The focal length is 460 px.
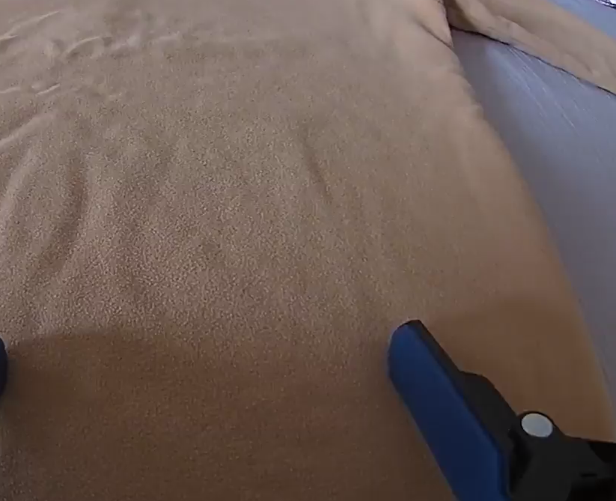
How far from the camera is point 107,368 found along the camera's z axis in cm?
10.9

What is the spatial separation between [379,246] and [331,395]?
5.3 cm

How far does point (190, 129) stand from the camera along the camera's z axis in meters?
0.167

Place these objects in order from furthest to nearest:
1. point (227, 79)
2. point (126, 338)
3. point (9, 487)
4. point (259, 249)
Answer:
point (227, 79), point (259, 249), point (126, 338), point (9, 487)

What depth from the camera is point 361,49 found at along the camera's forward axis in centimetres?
22.2

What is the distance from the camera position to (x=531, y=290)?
146 mm

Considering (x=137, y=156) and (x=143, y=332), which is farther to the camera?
(x=137, y=156)

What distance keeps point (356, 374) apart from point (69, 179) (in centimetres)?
11.3

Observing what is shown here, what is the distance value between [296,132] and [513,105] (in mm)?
135

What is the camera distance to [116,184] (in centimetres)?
14.5

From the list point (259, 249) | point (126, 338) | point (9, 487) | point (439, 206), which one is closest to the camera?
point (9, 487)

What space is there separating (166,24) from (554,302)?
0.220 metres

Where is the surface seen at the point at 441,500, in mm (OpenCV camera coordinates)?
(38, 64, 104)

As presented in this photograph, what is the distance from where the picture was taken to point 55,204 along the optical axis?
0.441 ft

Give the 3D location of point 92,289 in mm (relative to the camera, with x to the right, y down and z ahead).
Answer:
(-60, 12, 121)

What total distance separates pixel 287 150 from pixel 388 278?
0.061 metres

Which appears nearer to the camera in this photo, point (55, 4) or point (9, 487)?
point (9, 487)

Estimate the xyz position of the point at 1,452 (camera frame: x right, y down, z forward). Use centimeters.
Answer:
(-7.1, 5.3, 8.7)

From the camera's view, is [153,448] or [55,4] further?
[55,4]

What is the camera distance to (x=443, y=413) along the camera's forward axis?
0.093 m

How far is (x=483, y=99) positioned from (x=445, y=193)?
0.304 feet

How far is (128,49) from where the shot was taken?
0.193m

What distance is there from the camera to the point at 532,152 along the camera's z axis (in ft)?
0.678
